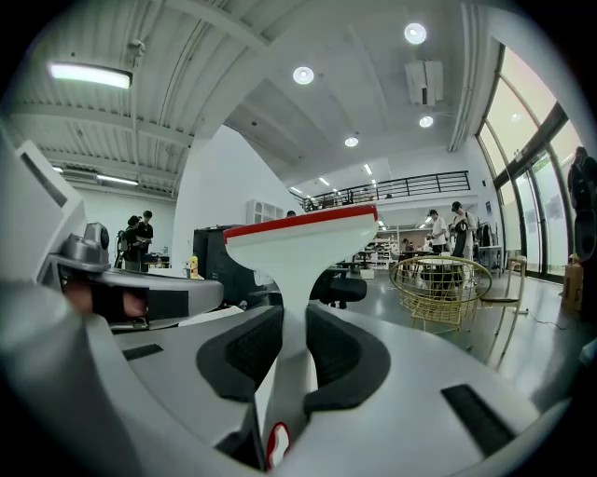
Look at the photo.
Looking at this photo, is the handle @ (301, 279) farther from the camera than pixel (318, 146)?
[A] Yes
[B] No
[B] No
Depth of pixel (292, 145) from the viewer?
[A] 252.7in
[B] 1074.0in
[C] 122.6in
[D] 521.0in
[A] 252.7in
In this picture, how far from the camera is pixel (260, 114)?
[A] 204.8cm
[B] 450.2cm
[B] 450.2cm
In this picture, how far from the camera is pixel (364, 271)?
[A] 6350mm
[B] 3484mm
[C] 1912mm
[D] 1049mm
[B] 3484mm
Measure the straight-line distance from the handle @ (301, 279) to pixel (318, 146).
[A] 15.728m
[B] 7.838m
[B] 7.838m
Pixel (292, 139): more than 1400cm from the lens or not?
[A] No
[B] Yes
[A] No
